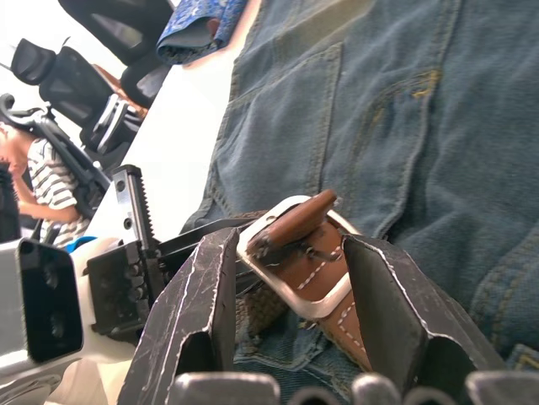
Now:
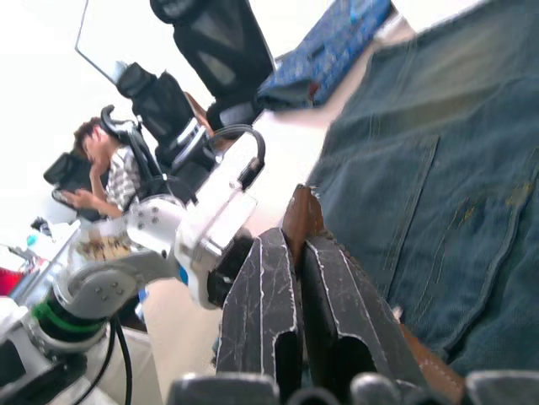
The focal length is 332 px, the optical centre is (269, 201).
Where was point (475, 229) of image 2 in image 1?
[387, 133]
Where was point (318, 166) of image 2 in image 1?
[228, 112]
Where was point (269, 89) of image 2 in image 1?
[167, 37]
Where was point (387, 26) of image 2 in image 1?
out of view
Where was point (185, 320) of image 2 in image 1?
hidden
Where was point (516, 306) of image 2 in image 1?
[435, 206]
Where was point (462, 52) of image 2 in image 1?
out of view
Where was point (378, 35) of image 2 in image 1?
out of view
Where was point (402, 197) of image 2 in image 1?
[312, 119]
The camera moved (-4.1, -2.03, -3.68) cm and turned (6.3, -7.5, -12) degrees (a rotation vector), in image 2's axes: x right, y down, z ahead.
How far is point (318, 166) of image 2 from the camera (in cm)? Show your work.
Same point in image 1: (228, 112)
Lens distortion: small
With the camera's turn undone = (228, 112) rotated by (-6.3, 7.5, 12) degrees = (287, 148)
Shift in x = 287 − 318 = -31 px
Pixels from centre = 287 − 269 = 18 px
Depth = (focal length × move right − pixels from centre × move ahead) ÷ shift = (332 × (-4.1) − 18 × (-3.68)) ÷ (-31) = (-1361.2 − (-66.24)) ÷ (-31) = -1294.96 ÷ (-31) = 41.8 cm
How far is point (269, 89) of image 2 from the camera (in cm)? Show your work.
Same point in image 1: (167, 37)
Lens distortion: small
With the camera's turn undone = (167, 37) rotated by (-6.3, 7.5, 12) degrees = (246, 72)
Shift in x = 246 − 269 = -23 px
Pixels from centre = 246 − 269 = -23 px
Depth = (focal length × move right − pixels from centre × move ahead) ÷ shift = (332 × (-4.1) − (-23) × (-3.68)) ÷ (-23) = (-1361.2 − 84.64) ÷ (-23) = -1445.84 ÷ (-23) = 62.9 cm
